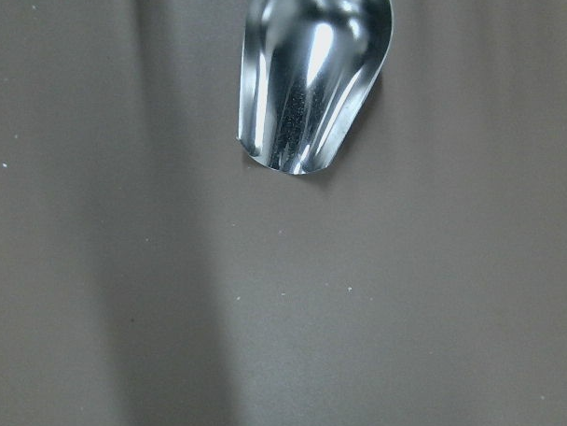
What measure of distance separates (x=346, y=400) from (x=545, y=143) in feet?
0.81

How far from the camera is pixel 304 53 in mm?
293

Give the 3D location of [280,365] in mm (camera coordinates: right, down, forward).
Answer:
(-3, 118, 335)

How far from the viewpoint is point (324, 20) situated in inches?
11.36

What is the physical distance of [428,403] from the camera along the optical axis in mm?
339

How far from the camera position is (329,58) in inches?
11.53

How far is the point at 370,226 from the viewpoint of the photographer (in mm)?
329

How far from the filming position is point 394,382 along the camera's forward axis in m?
0.34

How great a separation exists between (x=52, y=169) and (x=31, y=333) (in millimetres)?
127

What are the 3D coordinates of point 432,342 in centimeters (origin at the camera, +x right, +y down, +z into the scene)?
(11.5, 10.0, 33.6)

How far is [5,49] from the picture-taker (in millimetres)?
316

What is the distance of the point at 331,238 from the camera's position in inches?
12.97

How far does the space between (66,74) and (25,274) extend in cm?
15.4

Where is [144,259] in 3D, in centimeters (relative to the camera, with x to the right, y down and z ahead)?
(-10.6, 3.5, 32.8)

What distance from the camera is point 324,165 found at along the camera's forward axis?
305 millimetres

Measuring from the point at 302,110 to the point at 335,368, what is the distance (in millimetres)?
197

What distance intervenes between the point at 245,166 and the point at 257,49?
0.273 ft

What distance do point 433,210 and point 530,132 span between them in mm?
93
